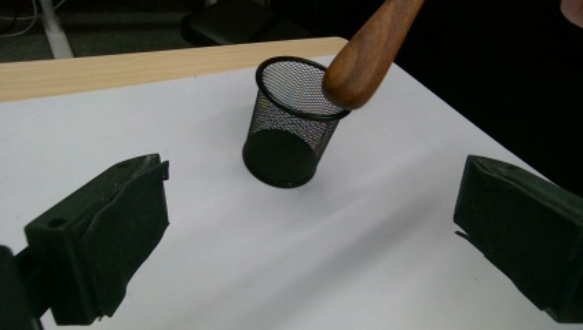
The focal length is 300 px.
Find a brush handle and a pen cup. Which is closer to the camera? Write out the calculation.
Brush handle: at (356, 70), depth ~ 15.7 cm
Pen cup: at (296, 117), depth ~ 23.8 cm
Depths: 15.7 < 23.8
Closer: brush handle
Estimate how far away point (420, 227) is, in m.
0.322
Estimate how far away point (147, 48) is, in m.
1.489
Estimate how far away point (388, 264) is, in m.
0.280
